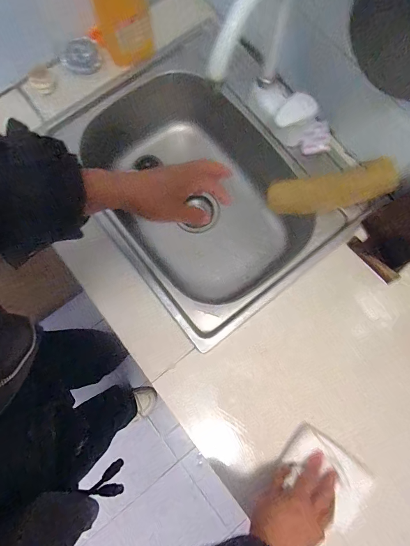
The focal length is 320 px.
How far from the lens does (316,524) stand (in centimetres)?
43.4

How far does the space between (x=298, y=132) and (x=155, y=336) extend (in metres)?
0.468

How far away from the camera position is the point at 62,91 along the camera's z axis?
614 millimetres

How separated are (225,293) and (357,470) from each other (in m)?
0.395

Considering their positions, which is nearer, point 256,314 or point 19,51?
point 256,314

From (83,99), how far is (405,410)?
847 mm

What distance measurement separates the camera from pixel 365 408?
0.623 m

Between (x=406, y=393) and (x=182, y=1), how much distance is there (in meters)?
0.925

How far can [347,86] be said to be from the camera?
571 millimetres

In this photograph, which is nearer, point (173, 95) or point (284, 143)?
point (284, 143)

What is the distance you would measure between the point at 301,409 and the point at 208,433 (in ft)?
0.519

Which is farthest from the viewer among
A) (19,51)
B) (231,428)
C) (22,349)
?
(19,51)

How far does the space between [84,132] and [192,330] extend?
1.518ft

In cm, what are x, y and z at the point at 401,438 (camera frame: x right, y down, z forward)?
(35.3, 29.8, 57.5)

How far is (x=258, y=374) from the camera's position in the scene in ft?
1.752

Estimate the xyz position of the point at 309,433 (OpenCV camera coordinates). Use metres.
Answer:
(0.169, 0.259, 0.515)

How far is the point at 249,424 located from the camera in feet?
1.707

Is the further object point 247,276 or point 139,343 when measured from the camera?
point 247,276

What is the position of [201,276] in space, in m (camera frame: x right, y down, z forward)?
(-0.009, 0.008, 0.724)

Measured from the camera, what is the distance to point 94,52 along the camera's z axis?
2.041ft

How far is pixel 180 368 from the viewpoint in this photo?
53.2 centimetres

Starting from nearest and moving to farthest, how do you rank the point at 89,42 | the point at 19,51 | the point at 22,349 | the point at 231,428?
the point at 22,349
the point at 231,428
the point at 89,42
the point at 19,51

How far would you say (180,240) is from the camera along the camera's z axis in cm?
72.4
